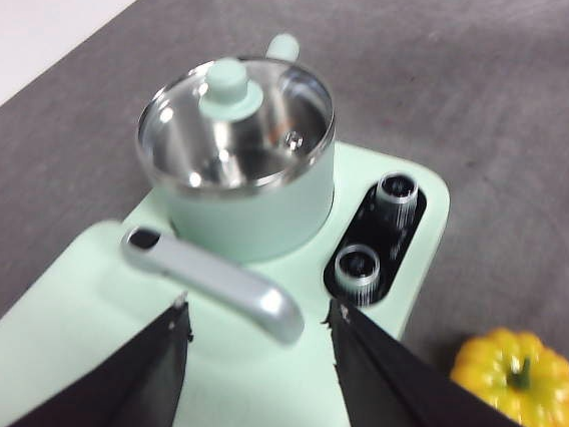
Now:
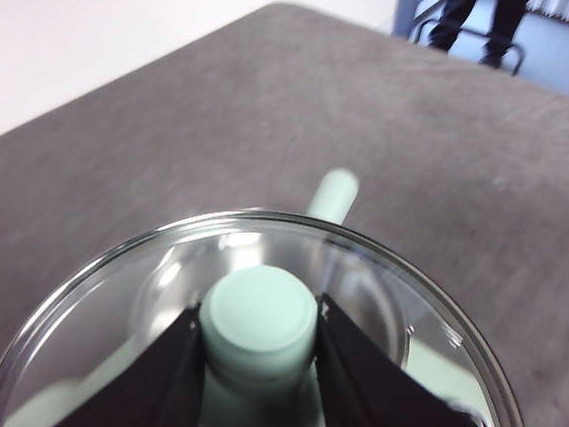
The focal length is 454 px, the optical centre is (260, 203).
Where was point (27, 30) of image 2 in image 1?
[9, 1]
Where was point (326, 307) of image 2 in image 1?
on the gripper
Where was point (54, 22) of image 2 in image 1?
out of view
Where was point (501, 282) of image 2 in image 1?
[438, 108]
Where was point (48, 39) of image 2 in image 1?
[28, 6]
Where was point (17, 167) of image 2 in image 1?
[31, 117]
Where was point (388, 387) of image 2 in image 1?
on the gripper
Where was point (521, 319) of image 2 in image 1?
[455, 130]
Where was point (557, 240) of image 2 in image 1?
[485, 67]
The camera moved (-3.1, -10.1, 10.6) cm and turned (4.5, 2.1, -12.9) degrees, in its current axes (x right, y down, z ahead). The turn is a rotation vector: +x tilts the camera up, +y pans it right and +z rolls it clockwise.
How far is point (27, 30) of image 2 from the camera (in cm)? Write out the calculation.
Match in image 1: (9, 1)
Lens distortion: small
Corrected for the turn = (9, 1) rotated by (-4.5, -2.1, 12.9) degrees = (44, -12)
Disparity in y = -12 - 30 = -42 px
Pixels from centre = -12 - 203 = -215 px
Depth = (focal length * move down - pixels from centre * move ahead) / disparity = (454 * (-10.1) - (-215) * 10.6) / (-42) = (-4585.4 - (-2279)) / (-42) = -2306.4 / (-42) = 54.9 cm
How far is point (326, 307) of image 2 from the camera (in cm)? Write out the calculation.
Match in image 1: it moves with the camera, so can't triangulate
Depth by eye ~ 11.1 cm
